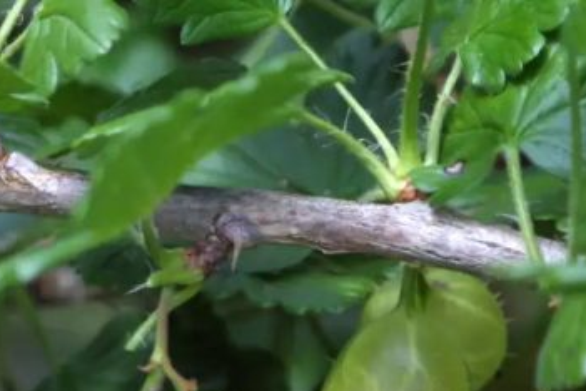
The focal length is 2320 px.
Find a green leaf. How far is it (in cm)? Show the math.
Location: (187, 139)
Opposite edges: (80, 213), (308, 62)
Size in the image = √((308 - 80)² + (213 - 62)²) = 273 px
Physical size ≈ 2.1 cm
Depth = focal length × physical size / size in the image = 2320 × 2.1 / 273 = 17.8 cm
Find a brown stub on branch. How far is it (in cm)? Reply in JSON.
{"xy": [221, 243], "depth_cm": 21.1}
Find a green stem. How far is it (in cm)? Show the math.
Location: (575, 146)
Opposite edges: (571, 39), (575, 258)
Size in the image = √((575 - 571)² + (258 - 39)²) = 219 px
Physical size ≈ 1.8 cm
Depth = focal length × physical size / size in the image = 2320 × 1.8 / 219 = 19.1 cm
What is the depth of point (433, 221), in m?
0.211
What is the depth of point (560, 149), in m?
0.223
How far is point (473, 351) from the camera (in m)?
0.227
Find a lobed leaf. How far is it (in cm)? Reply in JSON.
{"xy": [550, 112], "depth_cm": 22.2}
